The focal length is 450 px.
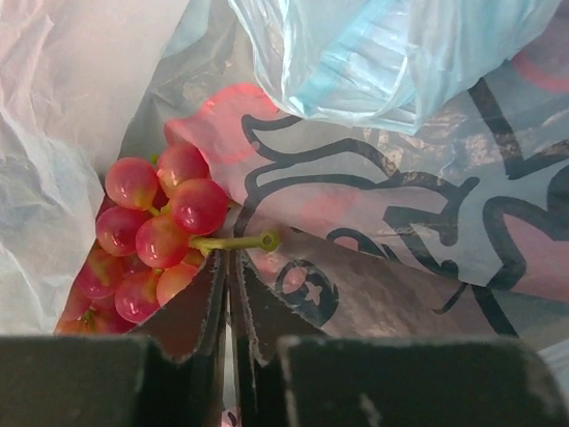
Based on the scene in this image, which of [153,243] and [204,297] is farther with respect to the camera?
[153,243]

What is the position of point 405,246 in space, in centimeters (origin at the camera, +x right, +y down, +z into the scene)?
(2.8, 0.8, 10.9)

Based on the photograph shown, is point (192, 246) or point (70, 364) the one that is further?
point (192, 246)

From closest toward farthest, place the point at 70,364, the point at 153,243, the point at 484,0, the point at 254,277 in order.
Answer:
the point at 70,364 < the point at 484,0 < the point at 254,277 < the point at 153,243

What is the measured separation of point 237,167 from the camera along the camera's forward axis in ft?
0.47

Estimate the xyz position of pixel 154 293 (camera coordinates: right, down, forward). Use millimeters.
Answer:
(-44, 27, 148)

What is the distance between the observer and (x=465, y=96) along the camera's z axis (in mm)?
110

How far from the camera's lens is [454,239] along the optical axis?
0.10 m

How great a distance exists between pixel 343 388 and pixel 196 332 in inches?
2.01

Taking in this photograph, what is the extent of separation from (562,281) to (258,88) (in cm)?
9.3

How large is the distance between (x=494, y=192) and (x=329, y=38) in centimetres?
5.4

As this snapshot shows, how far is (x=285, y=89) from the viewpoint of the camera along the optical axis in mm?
116

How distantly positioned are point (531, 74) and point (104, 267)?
0.14 m

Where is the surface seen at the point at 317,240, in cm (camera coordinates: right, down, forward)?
(1.0, 0.9, 14.4)

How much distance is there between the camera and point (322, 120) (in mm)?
120

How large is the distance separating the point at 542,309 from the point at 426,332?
2.9cm

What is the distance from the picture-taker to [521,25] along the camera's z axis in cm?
9.6

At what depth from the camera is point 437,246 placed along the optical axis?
105 millimetres

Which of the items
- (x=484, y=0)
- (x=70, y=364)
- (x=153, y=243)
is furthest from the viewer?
(x=153, y=243)

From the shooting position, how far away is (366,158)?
0.12 metres

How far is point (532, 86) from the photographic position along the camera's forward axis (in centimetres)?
10.5

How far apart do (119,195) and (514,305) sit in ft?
0.39

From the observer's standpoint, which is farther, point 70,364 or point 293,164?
point 293,164
